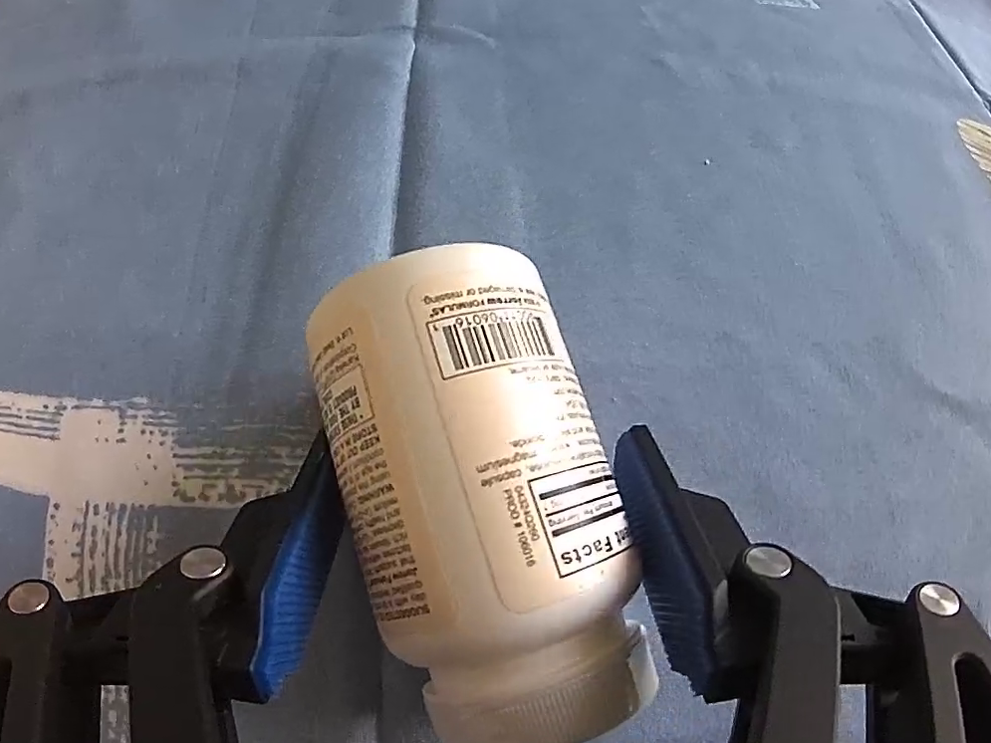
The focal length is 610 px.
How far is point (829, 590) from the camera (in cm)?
6.6
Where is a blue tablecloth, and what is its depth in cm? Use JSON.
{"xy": [580, 118], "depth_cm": 18.7}
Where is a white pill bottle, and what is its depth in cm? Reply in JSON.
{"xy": [482, 475], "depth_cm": 8.7}
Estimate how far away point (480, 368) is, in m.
0.094
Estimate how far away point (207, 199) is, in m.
0.170
